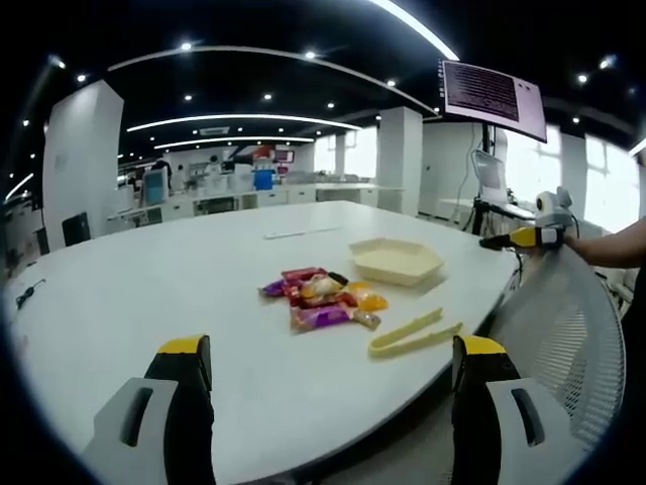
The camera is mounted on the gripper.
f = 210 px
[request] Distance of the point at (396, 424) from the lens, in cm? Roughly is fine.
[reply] 15 cm
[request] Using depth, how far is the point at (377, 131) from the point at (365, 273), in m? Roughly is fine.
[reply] 5.50 m
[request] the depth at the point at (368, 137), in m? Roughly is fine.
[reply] 5.11 m
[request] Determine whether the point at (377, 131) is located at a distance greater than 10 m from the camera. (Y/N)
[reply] N
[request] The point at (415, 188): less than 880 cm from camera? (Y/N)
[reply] Y
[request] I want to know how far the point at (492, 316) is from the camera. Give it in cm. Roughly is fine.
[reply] 29 cm
